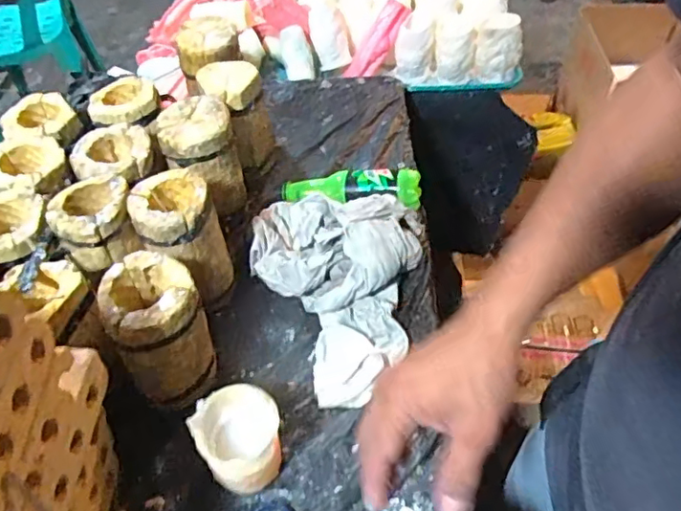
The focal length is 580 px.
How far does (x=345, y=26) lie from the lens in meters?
0.99

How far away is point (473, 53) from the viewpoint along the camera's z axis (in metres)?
0.98

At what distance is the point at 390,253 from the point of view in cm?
65.8

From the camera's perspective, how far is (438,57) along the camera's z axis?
982mm

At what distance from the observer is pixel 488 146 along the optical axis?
104.4 centimetres

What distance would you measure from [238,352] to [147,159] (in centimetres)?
24.8

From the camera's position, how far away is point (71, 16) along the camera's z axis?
1.82 meters

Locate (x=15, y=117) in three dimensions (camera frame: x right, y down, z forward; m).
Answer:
(-0.407, -0.173, 0.699)

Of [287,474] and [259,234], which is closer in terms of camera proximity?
[287,474]

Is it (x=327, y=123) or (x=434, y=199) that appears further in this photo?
(x=434, y=199)

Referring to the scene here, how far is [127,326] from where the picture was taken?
0.49 metres

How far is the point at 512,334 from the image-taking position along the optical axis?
0.40m

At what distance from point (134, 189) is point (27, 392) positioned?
29.2 centimetres

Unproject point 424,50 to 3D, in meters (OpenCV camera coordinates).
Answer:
(0.139, -0.342, 0.978)

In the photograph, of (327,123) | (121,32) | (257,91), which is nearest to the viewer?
(257,91)

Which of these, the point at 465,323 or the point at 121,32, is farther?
the point at 121,32

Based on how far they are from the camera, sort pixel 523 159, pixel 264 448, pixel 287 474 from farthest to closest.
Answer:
pixel 523 159
pixel 287 474
pixel 264 448

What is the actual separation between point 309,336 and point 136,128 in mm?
323

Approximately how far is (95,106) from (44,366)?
422 millimetres

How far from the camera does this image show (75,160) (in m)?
0.65

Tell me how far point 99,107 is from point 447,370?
547mm

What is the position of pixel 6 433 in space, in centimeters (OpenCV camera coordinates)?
(-20.9, 11.1, 34.8)

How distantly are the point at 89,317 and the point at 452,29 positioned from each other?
0.74 m
